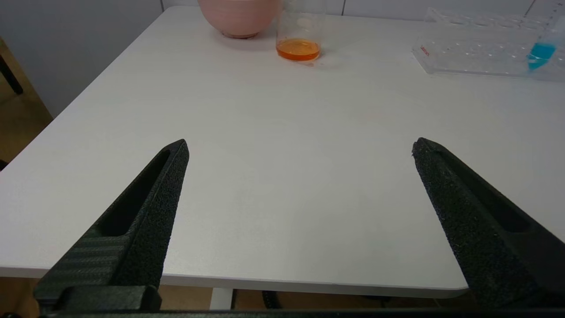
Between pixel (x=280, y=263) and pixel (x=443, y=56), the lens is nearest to pixel (x=280, y=263).
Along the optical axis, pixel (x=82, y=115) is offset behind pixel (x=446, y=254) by 108mm.
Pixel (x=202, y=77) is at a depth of 408mm.
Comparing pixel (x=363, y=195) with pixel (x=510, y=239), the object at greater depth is pixel (x=363, y=195).
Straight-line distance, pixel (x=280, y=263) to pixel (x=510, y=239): 170mm.
